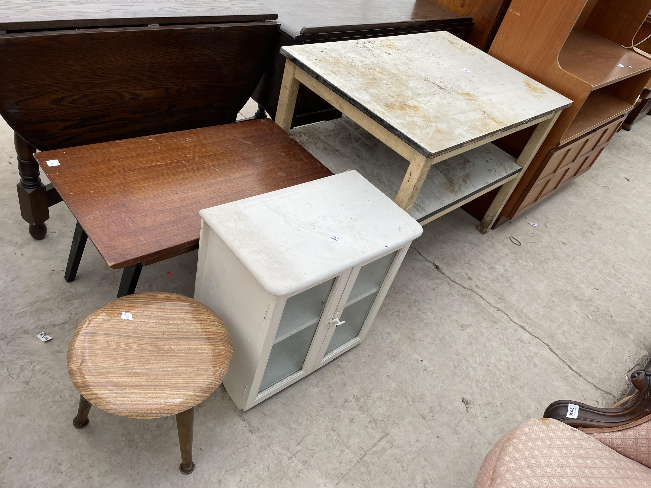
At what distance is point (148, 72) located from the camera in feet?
6.03

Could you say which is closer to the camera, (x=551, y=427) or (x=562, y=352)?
(x=551, y=427)

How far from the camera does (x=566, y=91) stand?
233cm

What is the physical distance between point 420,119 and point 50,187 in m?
1.52

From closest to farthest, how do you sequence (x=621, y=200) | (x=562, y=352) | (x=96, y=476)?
(x=96, y=476) < (x=562, y=352) < (x=621, y=200)

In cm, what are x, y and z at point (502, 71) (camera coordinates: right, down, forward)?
(87, -85, 234)

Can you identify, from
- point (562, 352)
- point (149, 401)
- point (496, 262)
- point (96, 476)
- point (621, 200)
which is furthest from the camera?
point (621, 200)

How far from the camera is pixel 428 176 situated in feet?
7.40

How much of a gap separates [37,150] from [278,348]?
3.92ft

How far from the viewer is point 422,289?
7.82 ft

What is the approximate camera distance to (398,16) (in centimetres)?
255

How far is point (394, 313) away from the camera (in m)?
2.22

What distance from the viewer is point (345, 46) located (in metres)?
2.11

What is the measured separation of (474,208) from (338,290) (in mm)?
1733

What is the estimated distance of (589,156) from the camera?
3205mm

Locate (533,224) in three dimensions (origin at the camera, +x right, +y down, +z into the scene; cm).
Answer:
(134, -12, 307)

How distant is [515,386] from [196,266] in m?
1.52

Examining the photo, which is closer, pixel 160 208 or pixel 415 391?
pixel 160 208

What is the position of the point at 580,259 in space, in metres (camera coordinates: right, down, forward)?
(1.54, 0.09, 2.88)

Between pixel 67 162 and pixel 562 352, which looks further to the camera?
pixel 562 352

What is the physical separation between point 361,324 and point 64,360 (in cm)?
111

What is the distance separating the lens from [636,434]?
1440 mm

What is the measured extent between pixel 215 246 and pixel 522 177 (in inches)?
75.2
